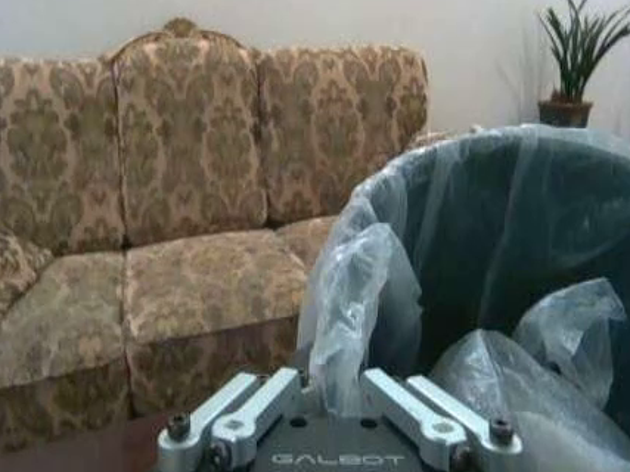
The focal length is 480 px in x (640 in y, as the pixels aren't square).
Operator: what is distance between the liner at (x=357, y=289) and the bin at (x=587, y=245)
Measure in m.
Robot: 0.15 m
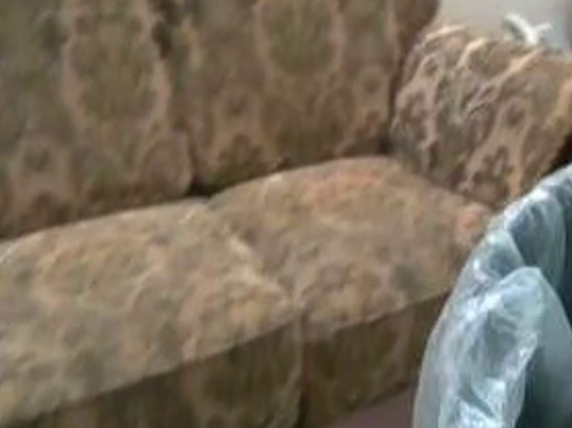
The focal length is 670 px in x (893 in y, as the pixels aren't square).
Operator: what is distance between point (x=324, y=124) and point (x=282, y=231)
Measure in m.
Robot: 0.39 m
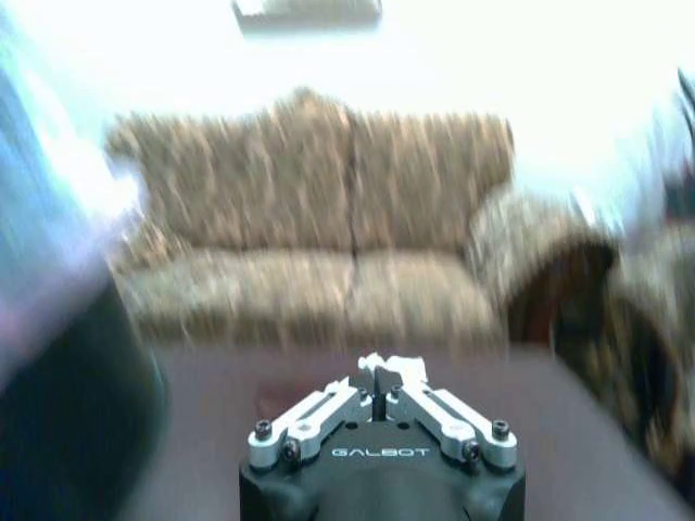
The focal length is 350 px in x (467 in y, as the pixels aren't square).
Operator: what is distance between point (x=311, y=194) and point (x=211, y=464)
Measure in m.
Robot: 1.32 m
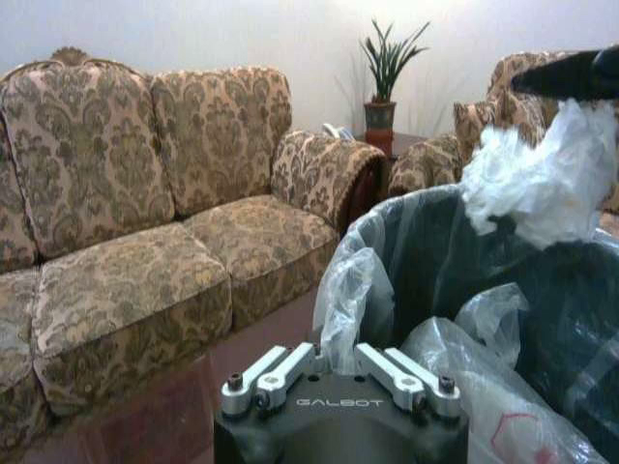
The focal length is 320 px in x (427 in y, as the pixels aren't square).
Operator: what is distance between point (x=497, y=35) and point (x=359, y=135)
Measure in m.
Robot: 1.23 m
